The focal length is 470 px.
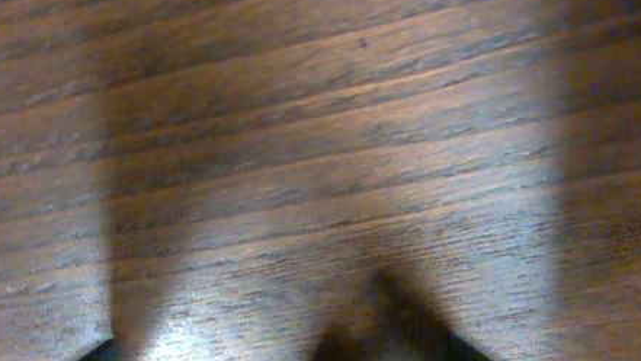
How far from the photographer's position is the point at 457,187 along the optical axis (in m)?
0.08

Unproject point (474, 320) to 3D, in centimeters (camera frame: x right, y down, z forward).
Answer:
(3.0, 2.7, 9.3)

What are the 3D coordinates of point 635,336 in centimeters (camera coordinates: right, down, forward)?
(6.3, 3.1, 9.7)

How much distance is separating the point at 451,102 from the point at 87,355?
0.242 ft

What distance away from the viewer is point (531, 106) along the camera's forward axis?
73 mm

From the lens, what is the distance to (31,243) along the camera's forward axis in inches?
3.14

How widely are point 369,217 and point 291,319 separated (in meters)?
0.03

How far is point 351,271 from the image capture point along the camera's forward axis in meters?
0.09

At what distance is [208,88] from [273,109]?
0.01 meters

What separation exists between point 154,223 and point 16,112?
2.7cm

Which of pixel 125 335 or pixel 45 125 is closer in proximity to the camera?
pixel 45 125

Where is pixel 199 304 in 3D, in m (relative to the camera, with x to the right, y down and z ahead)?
(-0.023, 0.024, 0.088)

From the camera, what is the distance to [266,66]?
0.07 meters

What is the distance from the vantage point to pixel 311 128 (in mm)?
73

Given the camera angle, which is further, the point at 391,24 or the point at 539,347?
the point at 539,347

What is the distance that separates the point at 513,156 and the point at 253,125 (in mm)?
41

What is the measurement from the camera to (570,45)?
6.9 centimetres

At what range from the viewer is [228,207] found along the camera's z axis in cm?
7.9

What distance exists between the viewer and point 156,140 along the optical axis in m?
0.07

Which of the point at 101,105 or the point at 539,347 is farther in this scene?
the point at 539,347

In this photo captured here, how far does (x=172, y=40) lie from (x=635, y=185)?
0.251ft
